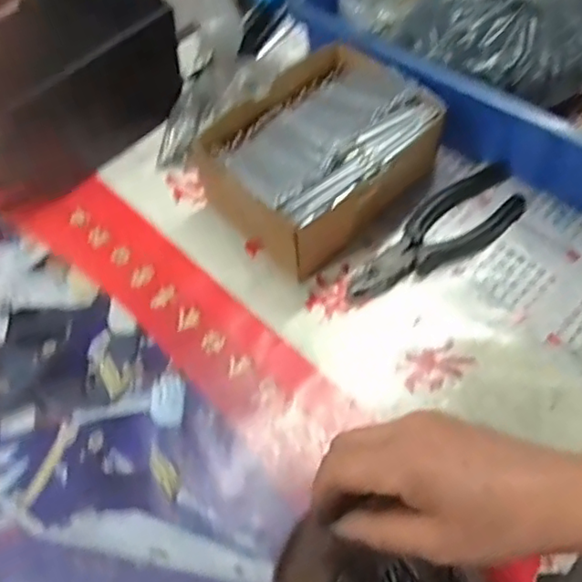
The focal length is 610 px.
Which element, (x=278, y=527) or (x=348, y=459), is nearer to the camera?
(x=348, y=459)

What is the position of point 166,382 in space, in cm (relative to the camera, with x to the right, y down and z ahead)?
(-8.8, 6.5, 43.3)

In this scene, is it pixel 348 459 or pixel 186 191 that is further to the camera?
pixel 186 191

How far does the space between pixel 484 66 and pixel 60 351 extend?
393 mm

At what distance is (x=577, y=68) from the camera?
49.1cm

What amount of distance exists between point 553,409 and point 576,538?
0.509 feet

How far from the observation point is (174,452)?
1.340ft

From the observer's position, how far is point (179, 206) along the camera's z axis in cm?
50.8

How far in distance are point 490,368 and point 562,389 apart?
0.05m

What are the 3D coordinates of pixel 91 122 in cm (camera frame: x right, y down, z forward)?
(-16.4, -13.8, 50.3)

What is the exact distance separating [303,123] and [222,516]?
0.29 metres

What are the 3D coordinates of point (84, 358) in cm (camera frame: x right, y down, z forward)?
(-15.0, 4.9, 44.4)

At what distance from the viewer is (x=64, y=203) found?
1.671ft

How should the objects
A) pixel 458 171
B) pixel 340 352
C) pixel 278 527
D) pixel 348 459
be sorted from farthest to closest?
pixel 458 171, pixel 340 352, pixel 278 527, pixel 348 459

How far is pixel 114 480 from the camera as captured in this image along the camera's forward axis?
400 mm

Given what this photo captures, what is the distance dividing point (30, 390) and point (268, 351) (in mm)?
170

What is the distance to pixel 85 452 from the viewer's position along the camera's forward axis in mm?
409

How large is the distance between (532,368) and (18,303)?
0.38 meters

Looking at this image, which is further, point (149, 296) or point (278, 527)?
point (149, 296)

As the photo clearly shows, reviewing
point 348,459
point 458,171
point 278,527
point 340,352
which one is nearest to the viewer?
point 348,459

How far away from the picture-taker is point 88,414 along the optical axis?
423mm

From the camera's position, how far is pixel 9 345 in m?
0.45

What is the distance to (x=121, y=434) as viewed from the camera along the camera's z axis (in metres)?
0.41
